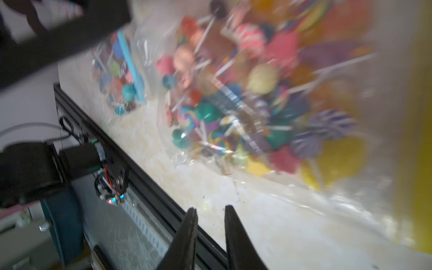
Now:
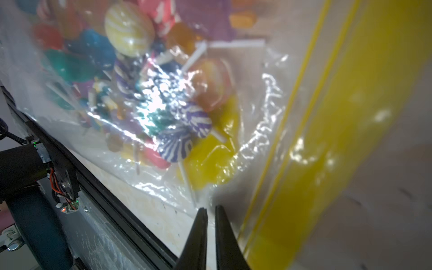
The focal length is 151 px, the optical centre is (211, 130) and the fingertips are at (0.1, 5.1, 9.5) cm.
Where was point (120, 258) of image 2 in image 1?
[159, 248]
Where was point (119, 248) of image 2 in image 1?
[163, 240]
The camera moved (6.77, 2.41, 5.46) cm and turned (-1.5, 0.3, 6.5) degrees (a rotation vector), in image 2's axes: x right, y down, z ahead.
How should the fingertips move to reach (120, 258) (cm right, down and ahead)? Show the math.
In image 1: (159, 248)
Lens distortion: small
Corrected for the turn = (159, 248) rotated by (1.5, -0.3, -6.5) degrees = (172, 247)
Shift in x = 172 - 120 = 52 px
Pixels from centre = 172 - 211 = -39 px
Depth = (focal length · move right - pixels from centre · move ahead) / shift = (151 · 6.77 - (-39) · 5.46) / 52 = (1022.27 - (-212.94)) / 52 = 1235.21 / 52 = 23.8 cm
Right of the camera ≈ -14.3 cm
Down from the camera ≈ 18.8 cm
Offset = (right, down, depth) - fingertips = (-14.3, 18.8, 23.8) - (0.1, 5.1, 9.5) = (-14.4, 13.7, 14.3) cm
Would the fingertips close on that exact spot? no
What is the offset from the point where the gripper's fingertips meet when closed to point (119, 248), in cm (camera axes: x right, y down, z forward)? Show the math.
In image 1: (163, 240)
Lens distortion: small
Corrected for the turn = (163, 240) rotated by (1.5, -0.3, -6.5) degrees = (175, 239)
Shift in x = 175 - 119 = 56 px
Pixels from centre = 175 - 211 = -36 px
Depth = (focal length · move right - pixels from centre · move ahead) / shift = (151 · 6.77 - (-36) · 5.46) / 56 = (1022.27 - (-196.56)) / 56 = 1218.83 / 56 = 21.8 cm
Right of the camera ≈ -13.2 cm
Down from the camera ≈ 15.9 cm
Offset = (right, down, depth) - fingertips = (-13.2, 15.9, 21.8) - (0.1, 5.1, 9.5) = (-13.3, 10.8, 12.3) cm
Would the fingertips close on that exact spot? no
